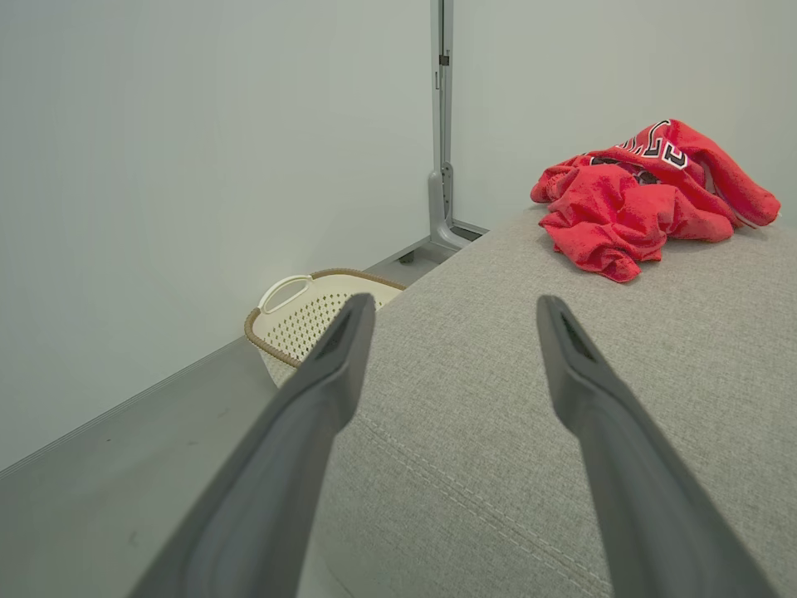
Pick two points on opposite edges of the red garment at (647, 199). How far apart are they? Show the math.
True span ≈ 19.2 cm
Endpoints: (553, 238), (736, 163)
Apparent span = √((736 - 553)² + (238 - 163)²) = 198 px
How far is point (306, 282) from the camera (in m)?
0.759
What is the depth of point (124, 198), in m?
0.513
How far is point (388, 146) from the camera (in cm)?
85.1
